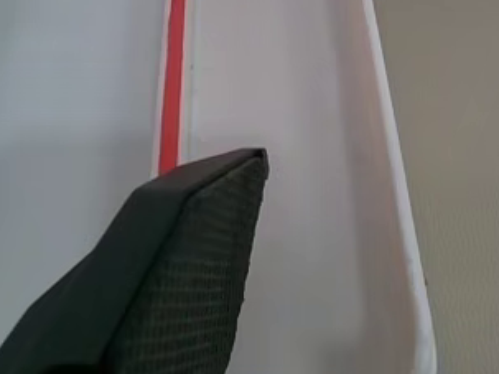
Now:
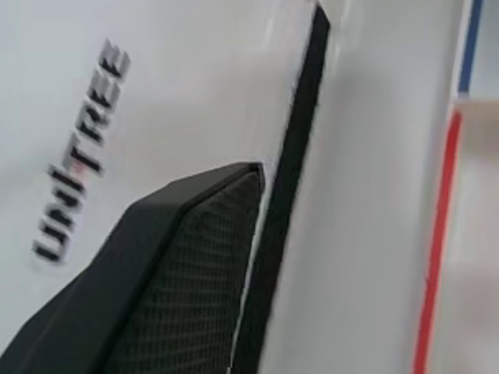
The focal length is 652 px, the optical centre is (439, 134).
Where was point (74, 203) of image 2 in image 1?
out of view
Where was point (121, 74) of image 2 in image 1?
out of view
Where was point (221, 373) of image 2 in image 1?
on the gripper
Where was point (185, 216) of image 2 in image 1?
on the gripper
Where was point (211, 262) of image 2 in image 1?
on the gripper
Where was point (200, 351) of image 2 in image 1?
on the gripper
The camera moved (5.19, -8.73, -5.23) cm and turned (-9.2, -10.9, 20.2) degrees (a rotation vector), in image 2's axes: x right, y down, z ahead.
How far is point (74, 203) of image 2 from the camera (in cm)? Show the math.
Same point in image 1: out of view, so can't triangulate
Estimated depth ~ 14.4 cm
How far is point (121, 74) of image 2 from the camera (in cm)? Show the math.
Same point in image 1: out of view, so can't triangulate
Estimated depth ~ 15.8 cm
